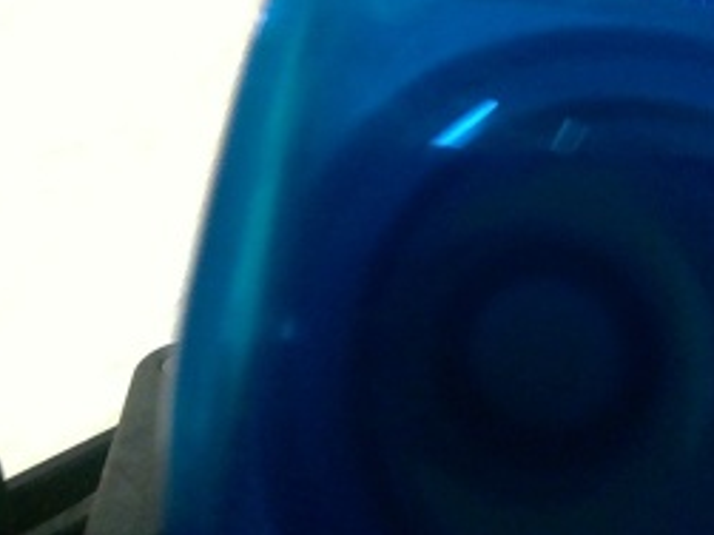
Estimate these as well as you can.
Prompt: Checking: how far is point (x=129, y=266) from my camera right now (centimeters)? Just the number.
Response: 20

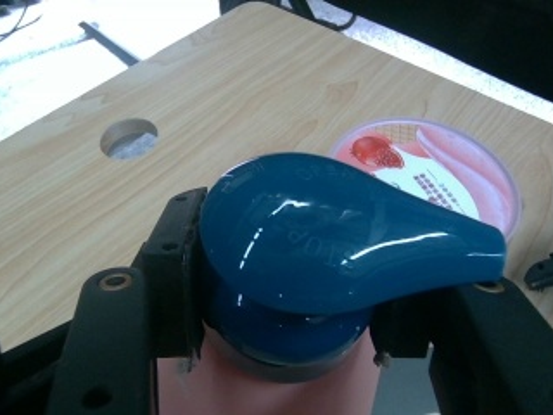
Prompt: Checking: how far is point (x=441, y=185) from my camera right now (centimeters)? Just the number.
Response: 20

